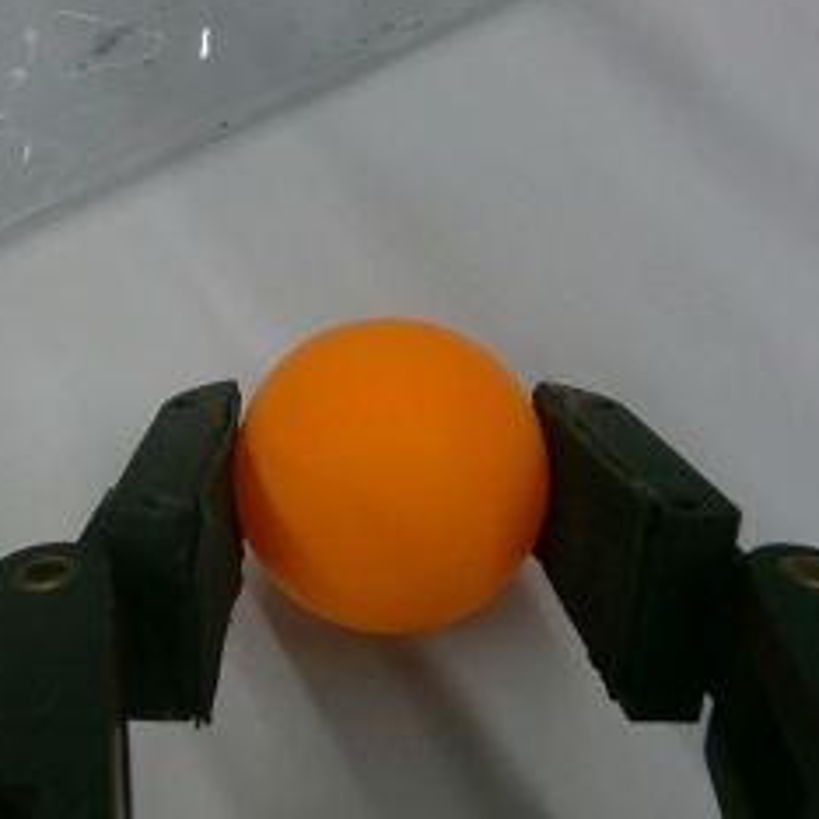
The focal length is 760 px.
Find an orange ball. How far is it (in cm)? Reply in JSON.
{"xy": [390, 460], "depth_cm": 7.3}
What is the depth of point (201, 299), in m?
0.135
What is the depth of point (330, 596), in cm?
8.2
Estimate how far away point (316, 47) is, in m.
0.157
